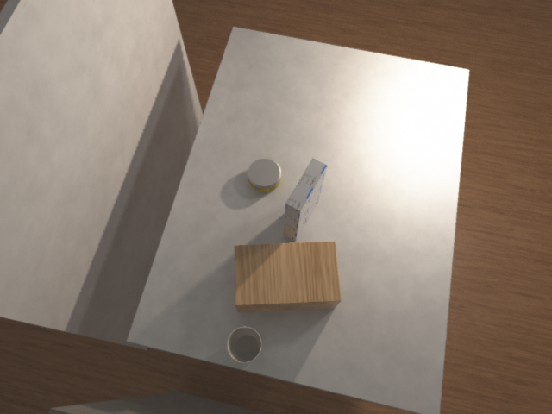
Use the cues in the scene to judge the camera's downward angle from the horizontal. 69 deg
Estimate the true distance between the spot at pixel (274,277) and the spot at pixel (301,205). 17 centimeters
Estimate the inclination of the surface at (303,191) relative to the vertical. 90 deg
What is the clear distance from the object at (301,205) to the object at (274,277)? 3 centimeters
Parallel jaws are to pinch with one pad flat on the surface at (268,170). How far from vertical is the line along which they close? 0 deg
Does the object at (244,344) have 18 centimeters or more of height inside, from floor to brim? no
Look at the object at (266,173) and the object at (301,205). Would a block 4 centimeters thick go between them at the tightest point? yes
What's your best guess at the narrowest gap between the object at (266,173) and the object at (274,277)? 16 centimeters
